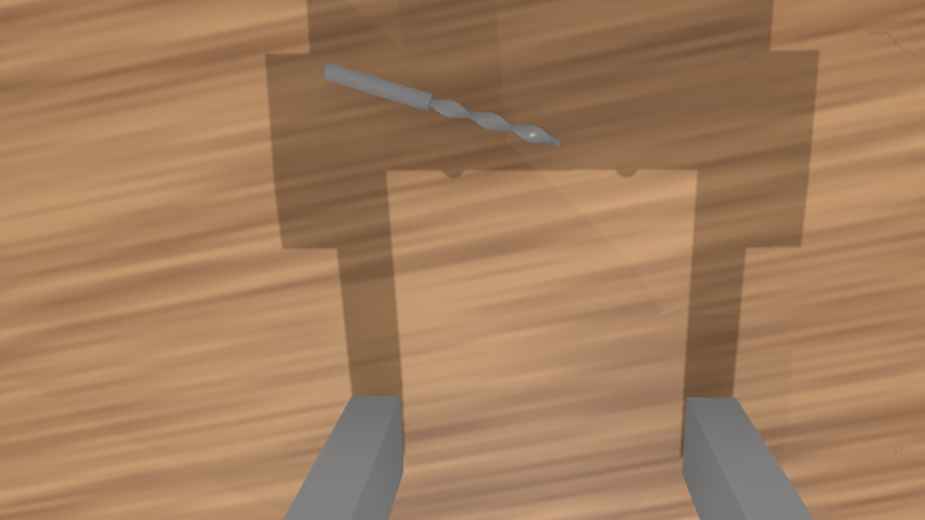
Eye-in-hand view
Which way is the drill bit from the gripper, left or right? Left
